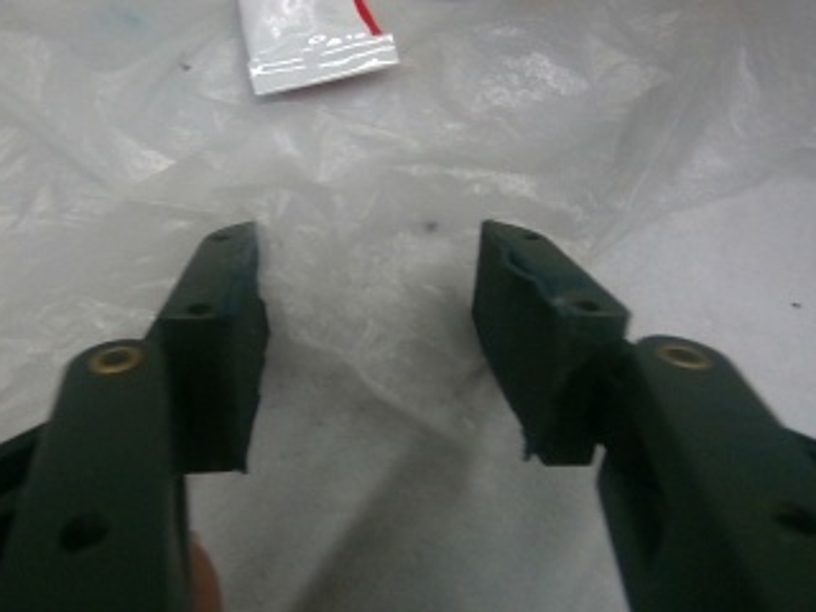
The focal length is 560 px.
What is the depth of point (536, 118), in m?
0.13
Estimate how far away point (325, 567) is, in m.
0.09
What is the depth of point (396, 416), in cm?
9.9
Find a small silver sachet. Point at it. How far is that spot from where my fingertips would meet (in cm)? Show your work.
Where the fingertips would meet: at (366, 282), depth ≈ 10.8 cm
Small silver sachet: at (320, 47), depth ≈ 13.1 cm
Forward = object depth - fingertip depth = 13.1 - 10.8 = 2.3 cm
Right of the fingertips ≈ -1.0 cm
Down from the fingertips ≈ -5.7 cm
Total distance = sqrt(forward^2 + right^2 + down^2) = sqrt(2.3^2 + (-1.0)^2 + (-5.7)^2) = 6.2 cm
